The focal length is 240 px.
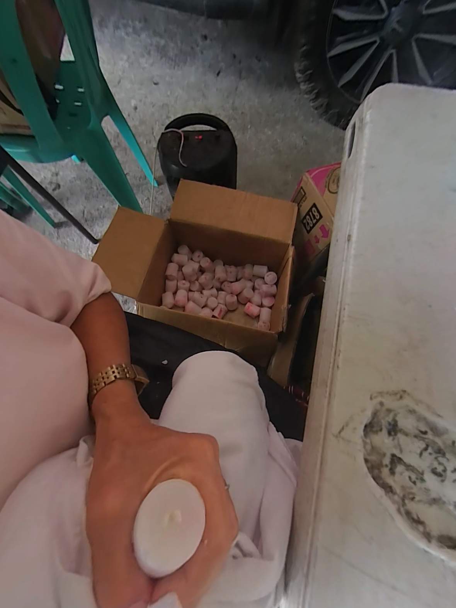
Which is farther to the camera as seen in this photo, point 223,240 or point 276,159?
point 276,159

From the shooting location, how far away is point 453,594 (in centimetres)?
14.1

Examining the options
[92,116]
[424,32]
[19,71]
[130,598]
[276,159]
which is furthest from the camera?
[276,159]

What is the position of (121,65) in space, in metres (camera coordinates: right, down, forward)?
(-0.712, -1.597, 1.577)

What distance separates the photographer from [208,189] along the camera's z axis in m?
0.702

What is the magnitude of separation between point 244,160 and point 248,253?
0.762 meters

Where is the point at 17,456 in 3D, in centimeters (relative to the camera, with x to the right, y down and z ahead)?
(-12.7, 9.2, 14.2)

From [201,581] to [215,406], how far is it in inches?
4.68

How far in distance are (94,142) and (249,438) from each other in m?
0.966

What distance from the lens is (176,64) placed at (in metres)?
1.434

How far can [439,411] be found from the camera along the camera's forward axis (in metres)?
0.169

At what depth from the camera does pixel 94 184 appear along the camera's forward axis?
1.167m

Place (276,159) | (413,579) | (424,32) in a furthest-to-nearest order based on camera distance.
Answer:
(276,159)
(424,32)
(413,579)

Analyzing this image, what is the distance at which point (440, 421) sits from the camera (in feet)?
0.552

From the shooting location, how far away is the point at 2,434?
13.1 centimetres

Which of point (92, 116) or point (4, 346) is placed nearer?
point (4, 346)

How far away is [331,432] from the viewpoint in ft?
0.560

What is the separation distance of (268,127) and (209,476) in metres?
1.626

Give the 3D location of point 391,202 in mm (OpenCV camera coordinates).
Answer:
(153, -95, 220)

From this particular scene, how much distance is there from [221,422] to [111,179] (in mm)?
967

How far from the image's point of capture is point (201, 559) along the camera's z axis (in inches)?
4.56

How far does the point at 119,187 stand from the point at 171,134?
1.011 feet

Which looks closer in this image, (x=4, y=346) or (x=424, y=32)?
(x=4, y=346)
